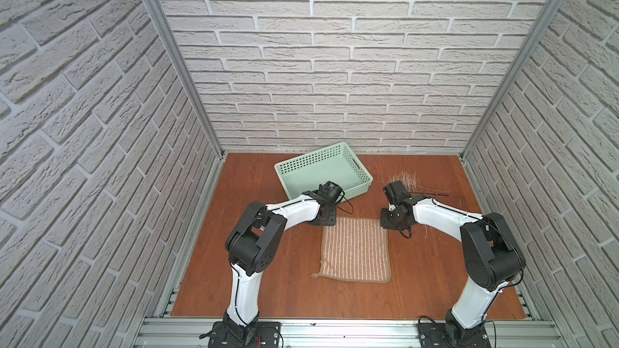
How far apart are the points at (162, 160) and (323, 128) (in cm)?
63.4
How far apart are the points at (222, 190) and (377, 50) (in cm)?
82.5
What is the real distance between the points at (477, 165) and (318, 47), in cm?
86.5
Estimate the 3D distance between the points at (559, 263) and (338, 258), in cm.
66.0
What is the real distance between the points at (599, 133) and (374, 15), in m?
0.684
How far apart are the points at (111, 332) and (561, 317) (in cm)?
124.1
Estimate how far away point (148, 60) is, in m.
0.782
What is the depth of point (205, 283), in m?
0.857
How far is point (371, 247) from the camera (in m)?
0.930
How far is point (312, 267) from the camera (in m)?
0.889
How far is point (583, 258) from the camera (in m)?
0.685
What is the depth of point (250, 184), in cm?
112.0
